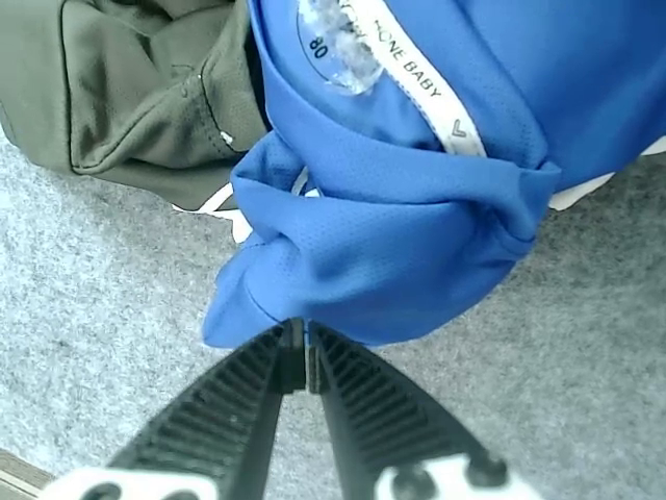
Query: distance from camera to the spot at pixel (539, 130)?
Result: 5.1 in, roughly.
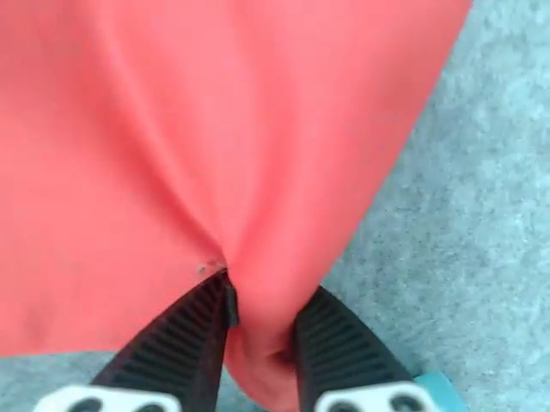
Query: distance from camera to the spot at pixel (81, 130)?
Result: 4.8 in, roughly.
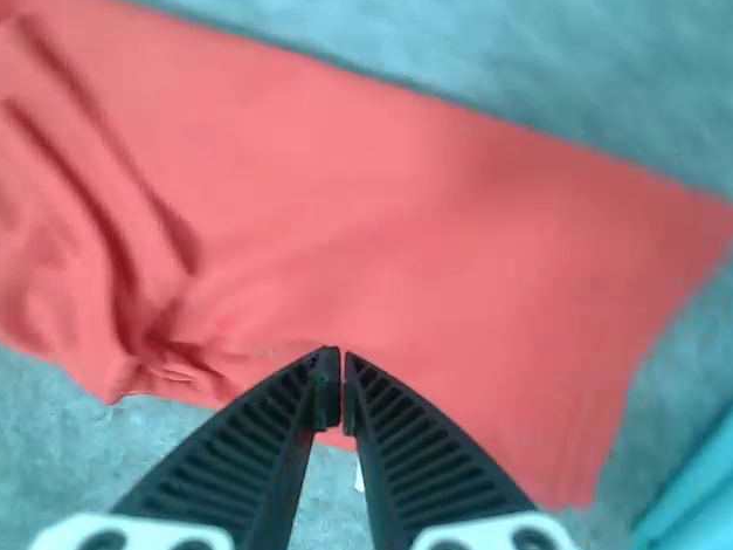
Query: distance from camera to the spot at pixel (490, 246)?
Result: 8.0 in, roughly.
